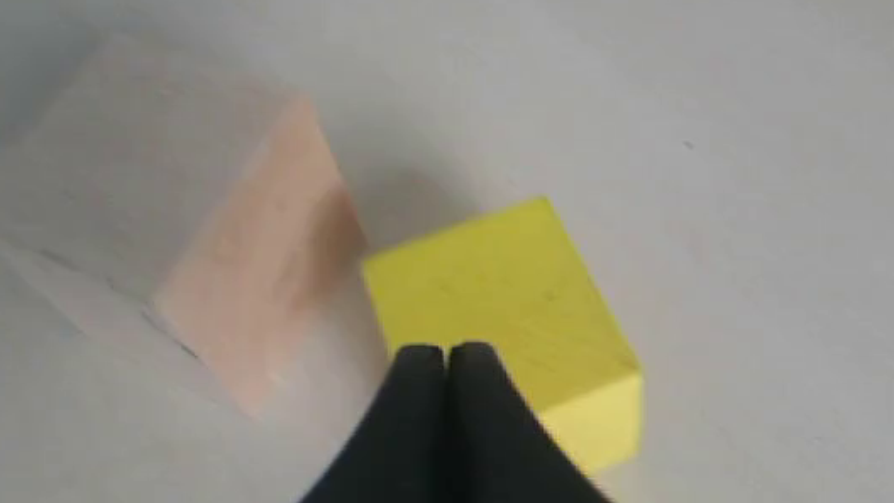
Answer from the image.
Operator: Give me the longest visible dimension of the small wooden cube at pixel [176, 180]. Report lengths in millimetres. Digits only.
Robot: 112
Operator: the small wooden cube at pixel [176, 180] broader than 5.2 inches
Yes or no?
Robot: no
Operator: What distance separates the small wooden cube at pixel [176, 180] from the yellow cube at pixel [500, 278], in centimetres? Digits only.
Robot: 10.1
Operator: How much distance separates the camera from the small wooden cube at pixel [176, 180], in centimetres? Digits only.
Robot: 25.1
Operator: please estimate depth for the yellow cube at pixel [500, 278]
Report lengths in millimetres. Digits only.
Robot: 234
